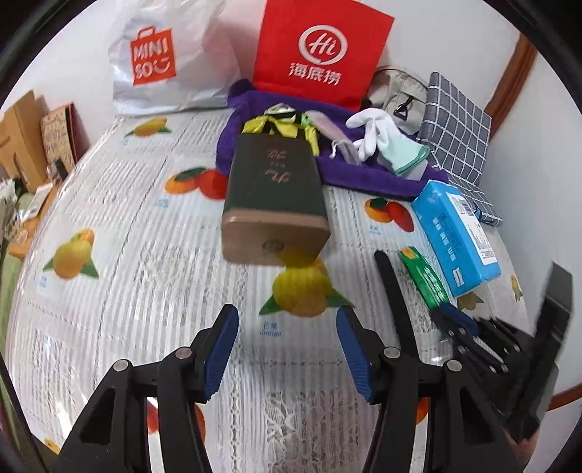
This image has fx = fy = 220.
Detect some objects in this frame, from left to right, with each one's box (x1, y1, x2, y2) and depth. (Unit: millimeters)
- purple towel: [216, 79, 448, 200]; 306 mm
- cardboard box: [222, 133, 330, 267]; 154 mm
- white glove: [346, 108, 400, 162]; 288 mm
- beige bag: [368, 66, 428, 135]; 347 mm
- blue box: [412, 180, 501, 297]; 206 mm

